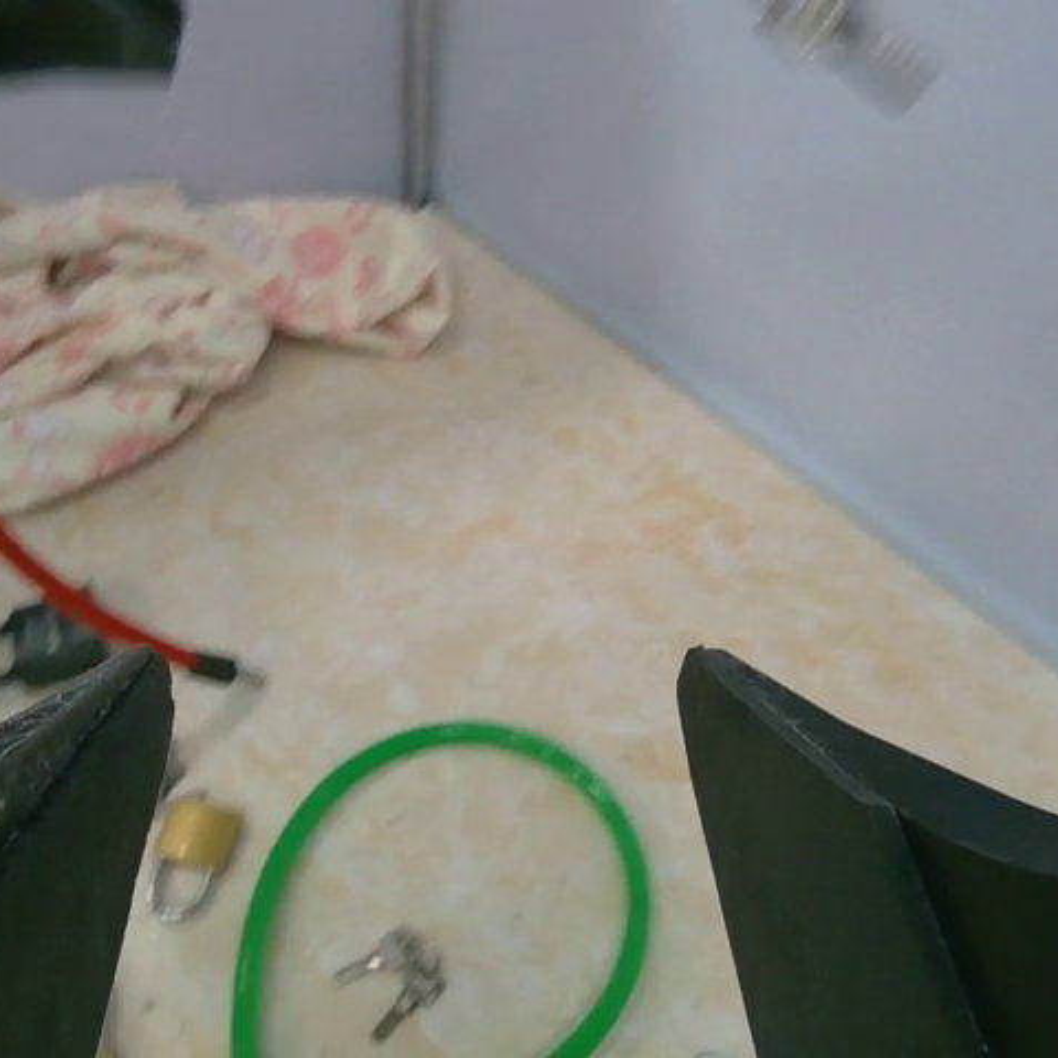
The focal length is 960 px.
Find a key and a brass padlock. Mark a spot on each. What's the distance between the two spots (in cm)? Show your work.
Key: at (400, 948), depth ≈ 45.6 cm
Brass padlock: at (197, 838), depth ≈ 47.6 cm
Gap in the image plane ≈ 11.3 cm
Depth gap = 47.6 - 45.6 = 2.0 cm
Straight-line distance = √(gap in the image plane² + depth gap²) = √(11.3² + 2.0²) = 11.5 cm
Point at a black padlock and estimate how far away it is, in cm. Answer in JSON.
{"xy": [54, 644], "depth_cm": 53.4}
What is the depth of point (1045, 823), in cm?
8.1
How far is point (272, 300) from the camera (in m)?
0.73
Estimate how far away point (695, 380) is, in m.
0.76
